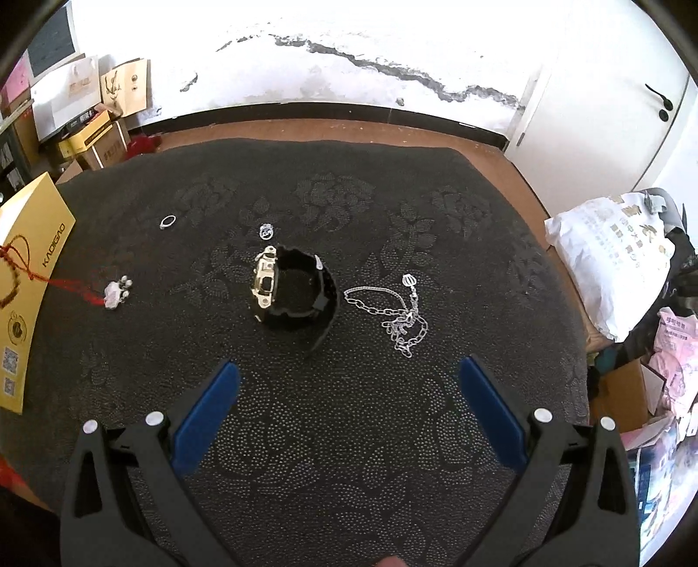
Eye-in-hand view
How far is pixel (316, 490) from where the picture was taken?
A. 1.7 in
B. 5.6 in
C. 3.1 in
B
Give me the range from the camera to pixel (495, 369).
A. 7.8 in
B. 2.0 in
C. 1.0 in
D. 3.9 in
A
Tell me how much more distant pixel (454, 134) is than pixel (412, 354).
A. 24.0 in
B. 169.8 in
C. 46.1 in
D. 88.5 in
C
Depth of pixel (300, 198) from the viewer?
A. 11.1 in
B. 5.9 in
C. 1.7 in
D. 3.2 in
A
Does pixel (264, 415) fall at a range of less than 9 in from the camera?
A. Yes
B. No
A
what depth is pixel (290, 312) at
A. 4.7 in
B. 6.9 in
B
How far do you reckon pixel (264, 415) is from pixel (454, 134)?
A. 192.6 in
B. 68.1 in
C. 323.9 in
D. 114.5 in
B
